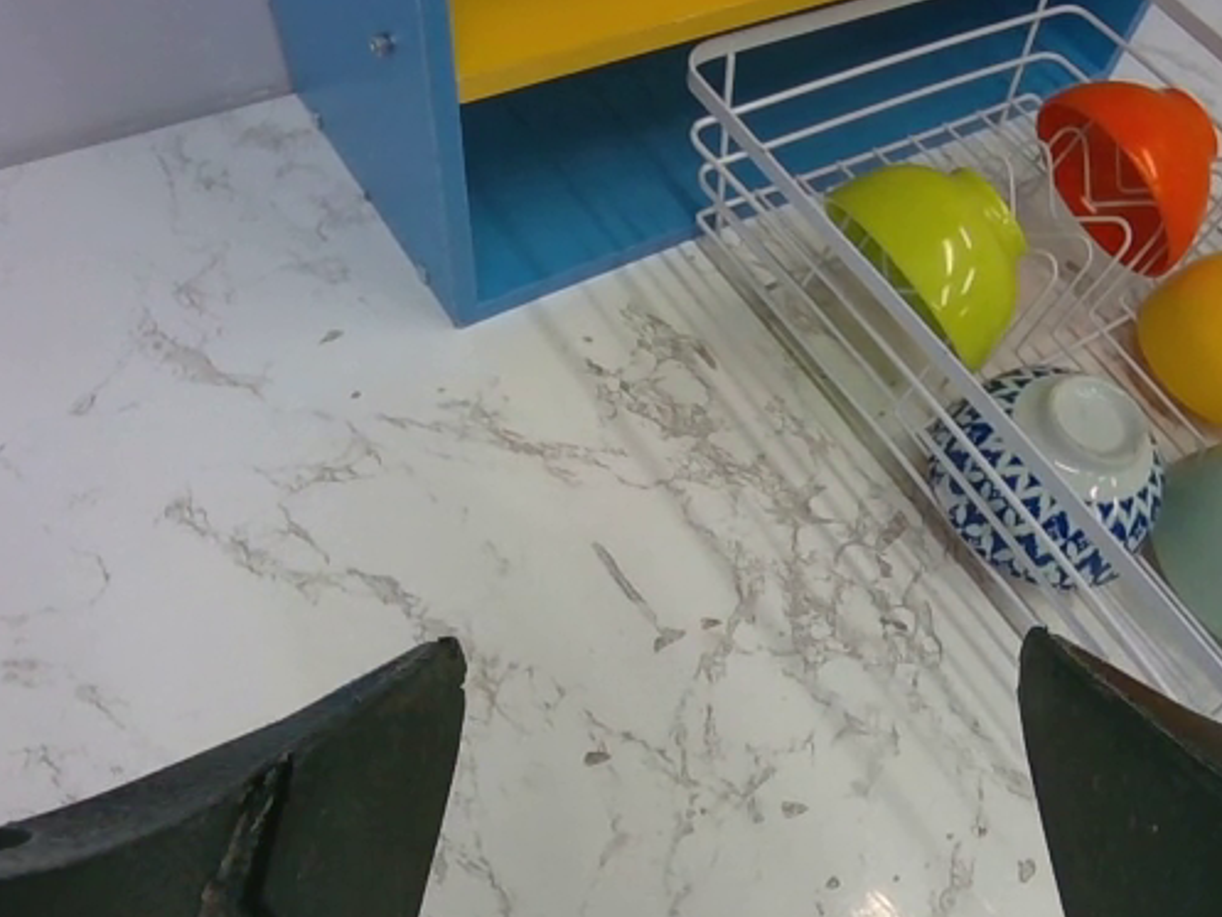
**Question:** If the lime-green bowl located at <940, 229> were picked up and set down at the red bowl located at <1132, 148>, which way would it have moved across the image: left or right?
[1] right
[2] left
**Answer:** 1

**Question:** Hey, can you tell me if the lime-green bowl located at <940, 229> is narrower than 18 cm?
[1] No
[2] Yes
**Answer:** 2

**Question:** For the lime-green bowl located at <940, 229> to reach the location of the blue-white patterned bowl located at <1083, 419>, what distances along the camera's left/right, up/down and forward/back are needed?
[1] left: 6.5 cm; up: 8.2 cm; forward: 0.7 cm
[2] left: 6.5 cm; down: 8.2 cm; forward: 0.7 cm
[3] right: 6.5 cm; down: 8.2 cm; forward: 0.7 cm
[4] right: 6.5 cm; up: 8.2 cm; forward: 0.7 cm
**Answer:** 3

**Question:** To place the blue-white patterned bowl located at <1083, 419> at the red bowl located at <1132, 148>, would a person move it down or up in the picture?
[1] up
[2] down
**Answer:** 1

